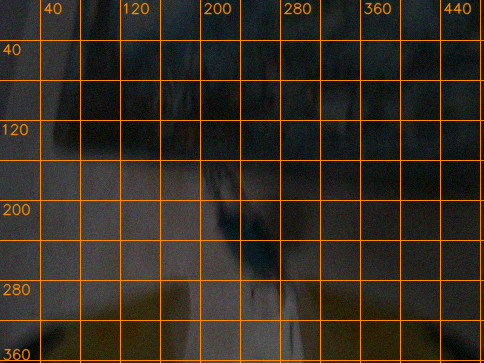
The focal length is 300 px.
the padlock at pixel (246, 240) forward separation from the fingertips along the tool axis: 3.1 centimetres
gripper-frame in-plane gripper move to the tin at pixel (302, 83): Right 1.2 centimetres / up 6.5 centimetres
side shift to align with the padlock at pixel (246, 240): Right 0.1 centimetres
